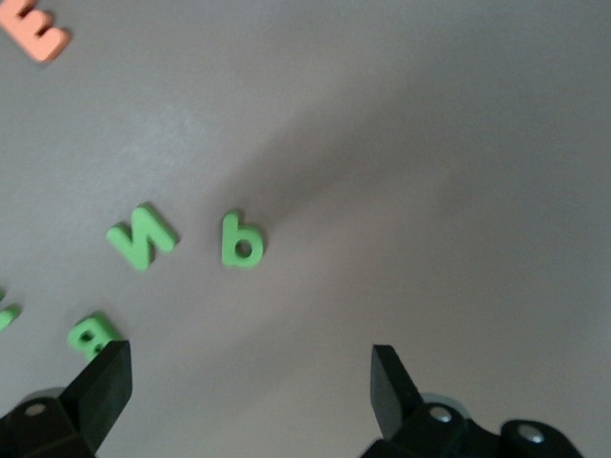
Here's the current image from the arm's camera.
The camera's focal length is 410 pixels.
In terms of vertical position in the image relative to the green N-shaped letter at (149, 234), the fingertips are further down.
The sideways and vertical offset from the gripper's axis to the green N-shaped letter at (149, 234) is 2.6 inches left and 1.6 inches up.
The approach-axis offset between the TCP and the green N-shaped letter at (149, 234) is 3.1 inches.
